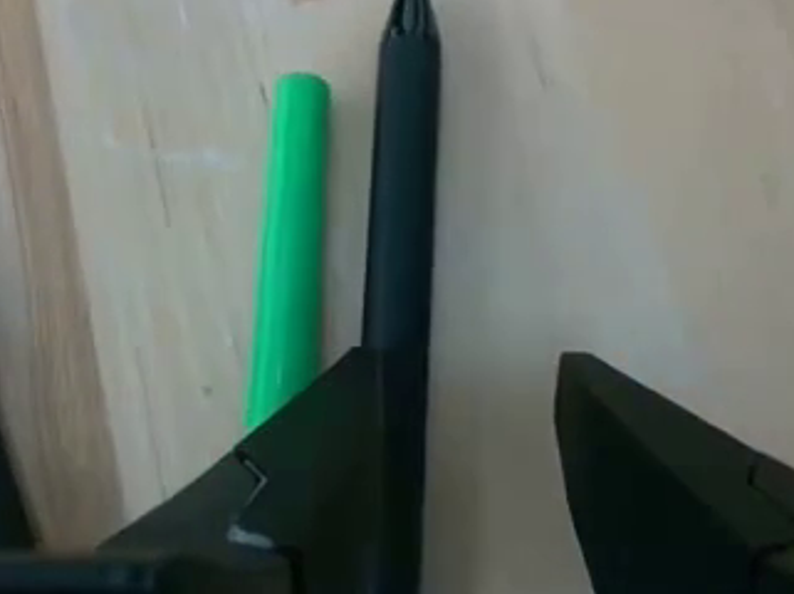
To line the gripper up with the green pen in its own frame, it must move 2.0 cm up.
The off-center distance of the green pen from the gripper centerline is 2.5 cm to the left.
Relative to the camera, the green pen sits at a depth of 10.6 cm.
